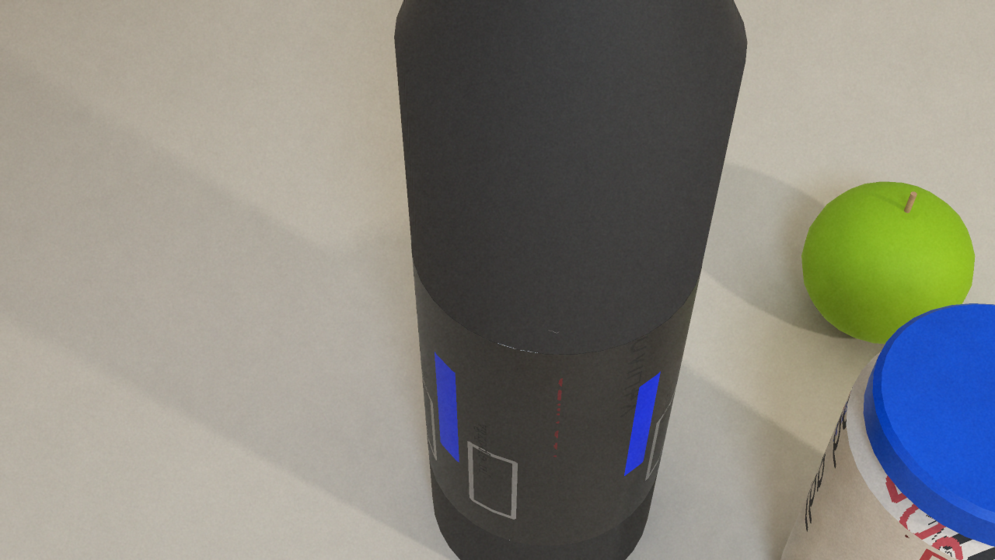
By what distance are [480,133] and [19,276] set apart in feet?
1.160

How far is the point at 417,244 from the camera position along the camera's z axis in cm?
32.5

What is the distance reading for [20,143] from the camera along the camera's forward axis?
0.596 metres

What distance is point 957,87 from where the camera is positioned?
2.054ft

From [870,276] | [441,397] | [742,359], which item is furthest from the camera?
[742,359]

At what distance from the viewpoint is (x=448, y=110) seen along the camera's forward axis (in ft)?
0.877

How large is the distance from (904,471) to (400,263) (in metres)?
0.281

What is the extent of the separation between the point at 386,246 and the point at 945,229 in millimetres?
250

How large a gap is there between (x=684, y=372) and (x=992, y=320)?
6.74 inches

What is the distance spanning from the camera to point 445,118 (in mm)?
269

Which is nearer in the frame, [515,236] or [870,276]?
[515,236]

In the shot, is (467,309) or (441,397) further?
(441,397)

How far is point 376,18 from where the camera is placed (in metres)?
0.663

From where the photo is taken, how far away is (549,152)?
261 millimetres

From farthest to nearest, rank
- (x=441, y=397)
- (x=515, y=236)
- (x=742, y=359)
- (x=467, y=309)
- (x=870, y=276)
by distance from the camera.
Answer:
(x=742, y=359)
(x=870, y=276)
(x=441, y=397)
(x=467, y=309)
(x=515, y=236)

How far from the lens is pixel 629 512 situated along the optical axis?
41.3cm

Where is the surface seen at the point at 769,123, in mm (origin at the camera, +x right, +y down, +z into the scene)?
(144, -83, 608)

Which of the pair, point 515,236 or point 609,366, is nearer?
point 515,236

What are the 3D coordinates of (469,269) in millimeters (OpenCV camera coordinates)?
(-7, -3, 305)

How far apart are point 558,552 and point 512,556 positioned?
18mm

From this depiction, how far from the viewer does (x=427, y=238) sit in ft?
1.027

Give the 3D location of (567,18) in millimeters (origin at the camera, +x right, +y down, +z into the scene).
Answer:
(15, -57, 249)

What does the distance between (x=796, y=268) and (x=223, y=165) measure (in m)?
0.289
